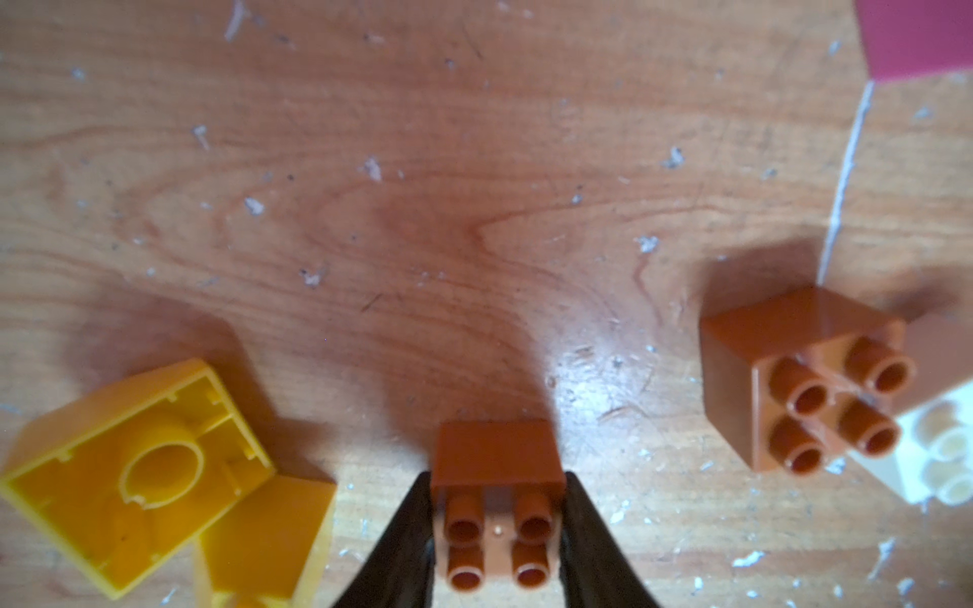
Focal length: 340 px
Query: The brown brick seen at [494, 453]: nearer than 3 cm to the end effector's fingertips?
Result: yes
